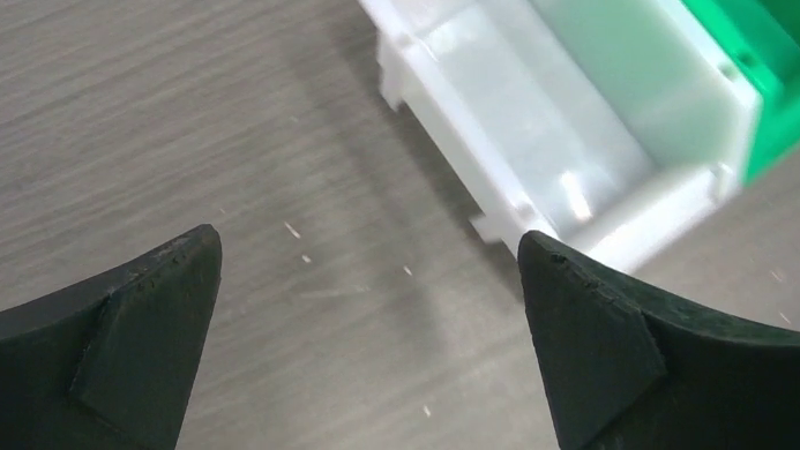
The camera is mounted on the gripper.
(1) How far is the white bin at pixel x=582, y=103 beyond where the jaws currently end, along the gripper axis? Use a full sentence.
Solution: In the pointing direction, the distance still to close between the jaws and the white bin at pixel x=582, y=103 is 13.6 cm.
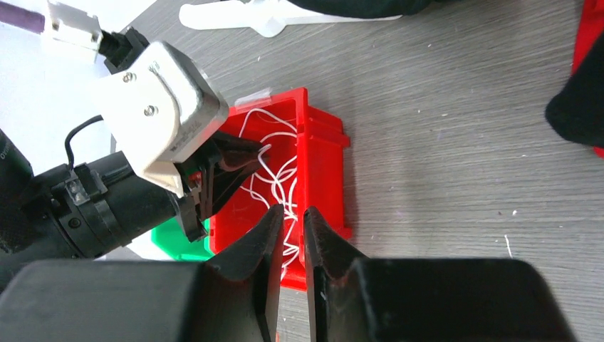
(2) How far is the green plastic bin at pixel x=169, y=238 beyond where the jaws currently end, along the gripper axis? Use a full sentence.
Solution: In the pointing direction, the distance still to close between the jaws and the green plastic bin at pixel x=169, y=238 is 10.7 cm.
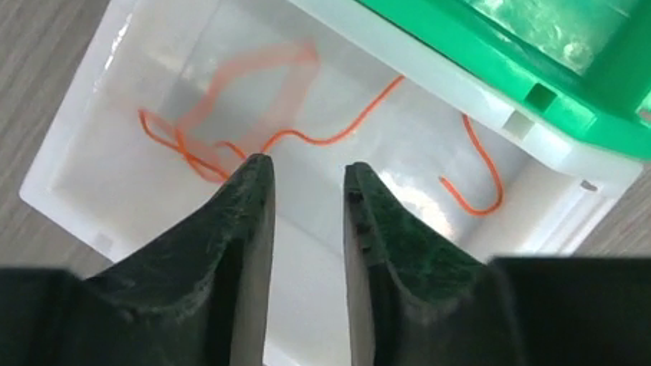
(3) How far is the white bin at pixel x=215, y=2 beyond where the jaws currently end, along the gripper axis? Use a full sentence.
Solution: In the pointing direction, the distance still to close between the jaws and the white bin at pixel x=215, y=2 is 11.1 cm.
